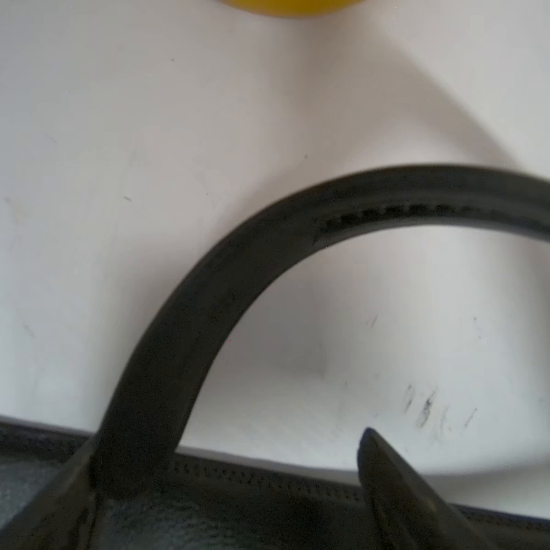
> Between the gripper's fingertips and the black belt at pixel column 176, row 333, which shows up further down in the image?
the gripper's fingertips
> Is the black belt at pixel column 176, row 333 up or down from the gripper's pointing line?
up
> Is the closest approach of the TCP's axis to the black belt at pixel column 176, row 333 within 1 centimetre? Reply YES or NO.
NO
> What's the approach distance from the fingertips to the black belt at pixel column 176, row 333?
0.018 metres
